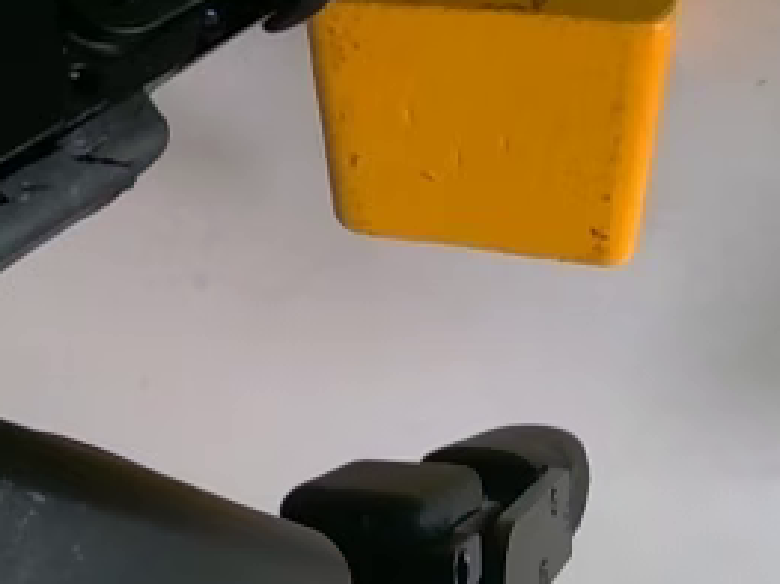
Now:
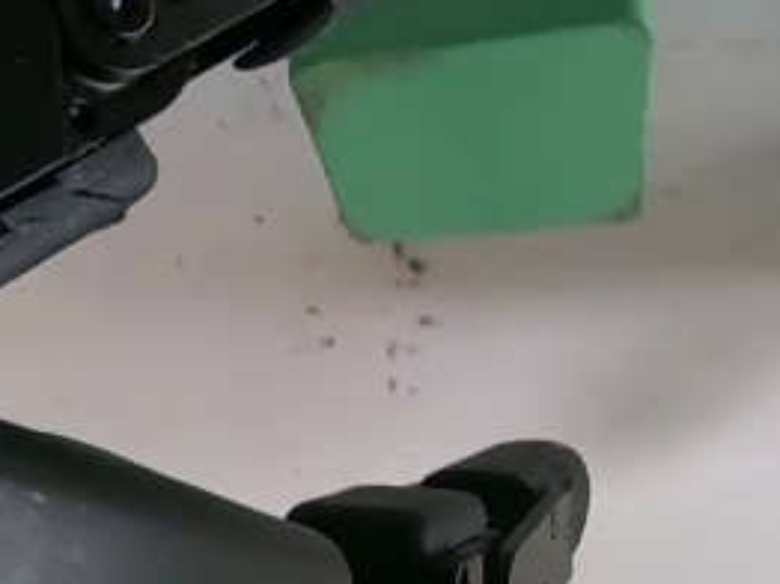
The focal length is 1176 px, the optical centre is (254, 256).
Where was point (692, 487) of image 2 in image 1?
[742, 421]
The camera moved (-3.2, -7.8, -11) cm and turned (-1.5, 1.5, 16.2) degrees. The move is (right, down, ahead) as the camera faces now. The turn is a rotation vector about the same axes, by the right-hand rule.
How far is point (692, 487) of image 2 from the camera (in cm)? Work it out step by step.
Same point in image 1: (742, 421)
Lens distortion: small
Corrected for the turn = (742, 421) rotated by (1.5, -1.5, -16.2) degrees = (728, 252)
Parallax in y = 252 - 487 = -235 px
Pixels from centre = 252 - 256 = -4 px
Depth = (focal length * move down - pixels from centre * move ahead) / parallax = (1176 * (-7.8) - (-4) * (-11)) / (-235) = (-9172.8 - 44) / (-235) = -9216.8 / (-235) = 39.2 cm
